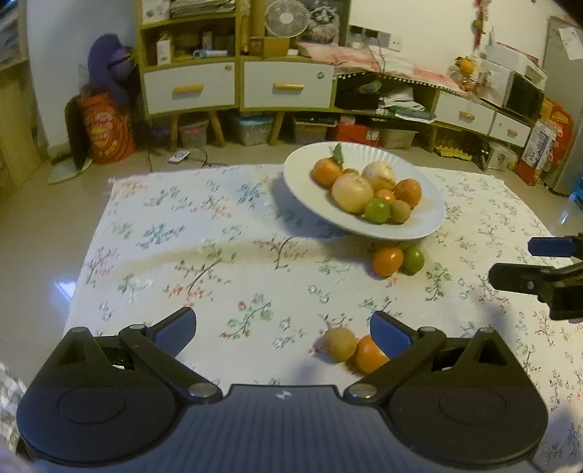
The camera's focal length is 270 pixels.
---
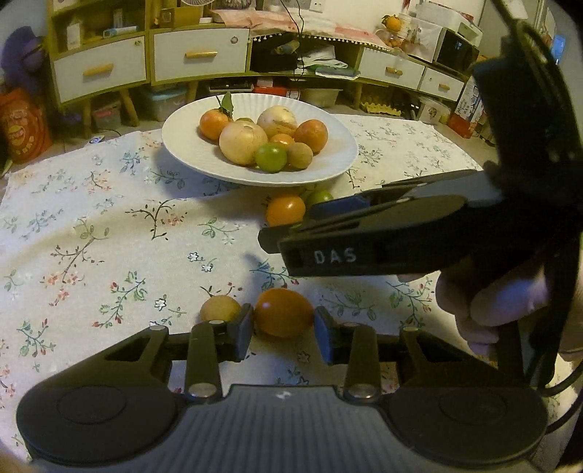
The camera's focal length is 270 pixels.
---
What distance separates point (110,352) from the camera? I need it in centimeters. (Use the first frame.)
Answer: roughly 7.7 cm
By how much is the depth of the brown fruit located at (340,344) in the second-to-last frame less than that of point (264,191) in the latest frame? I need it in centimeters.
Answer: 6.1 cm
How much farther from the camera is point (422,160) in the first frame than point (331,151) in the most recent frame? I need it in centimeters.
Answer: 91.5 cm
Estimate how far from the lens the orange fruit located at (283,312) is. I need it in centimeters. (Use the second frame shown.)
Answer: roughly 14.3 cm
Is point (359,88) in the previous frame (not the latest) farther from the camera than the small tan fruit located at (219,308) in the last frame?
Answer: yes
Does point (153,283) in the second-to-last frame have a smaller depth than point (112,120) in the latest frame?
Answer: yes
